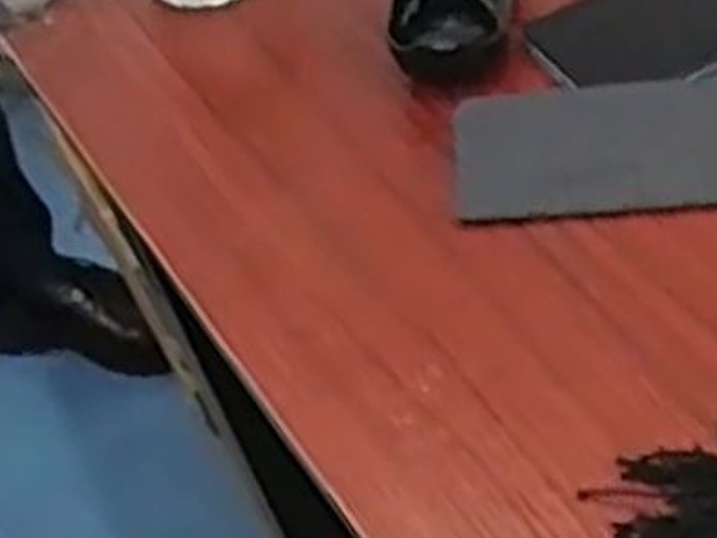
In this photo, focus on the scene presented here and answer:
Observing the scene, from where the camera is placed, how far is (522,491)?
16.31 inches

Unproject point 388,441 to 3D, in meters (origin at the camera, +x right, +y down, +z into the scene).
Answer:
(0.010, 0.056, 0.439)

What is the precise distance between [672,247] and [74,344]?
110.0 cm

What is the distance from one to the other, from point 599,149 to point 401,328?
109mm

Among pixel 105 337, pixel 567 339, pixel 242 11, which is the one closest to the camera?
pixel 567 339

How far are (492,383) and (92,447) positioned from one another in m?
1.06

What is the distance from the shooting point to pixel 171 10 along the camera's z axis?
64.5 centimetres

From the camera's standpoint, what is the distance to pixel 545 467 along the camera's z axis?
42.0cm

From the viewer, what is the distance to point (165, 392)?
1414 millimetres

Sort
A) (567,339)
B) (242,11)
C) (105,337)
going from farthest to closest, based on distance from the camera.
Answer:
(105,337)
(242,11)
(567,339)

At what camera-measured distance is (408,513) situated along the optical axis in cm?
42.2

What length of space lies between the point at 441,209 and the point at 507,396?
0.309 ft

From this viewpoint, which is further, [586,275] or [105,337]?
[105,337]

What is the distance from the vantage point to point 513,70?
1.870 ft

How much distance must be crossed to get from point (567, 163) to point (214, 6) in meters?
0.22

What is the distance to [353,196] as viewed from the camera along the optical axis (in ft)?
1.72

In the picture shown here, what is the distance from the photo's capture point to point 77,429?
1477mm

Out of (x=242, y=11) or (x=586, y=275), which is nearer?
(x=586, y=275)

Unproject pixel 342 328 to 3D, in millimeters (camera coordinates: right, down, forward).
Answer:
(-4, 21, 480)

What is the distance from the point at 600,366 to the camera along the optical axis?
449mm

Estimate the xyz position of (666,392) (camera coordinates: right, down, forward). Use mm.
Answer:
(102, 41, 436)

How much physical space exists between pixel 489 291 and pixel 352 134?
11.0cm
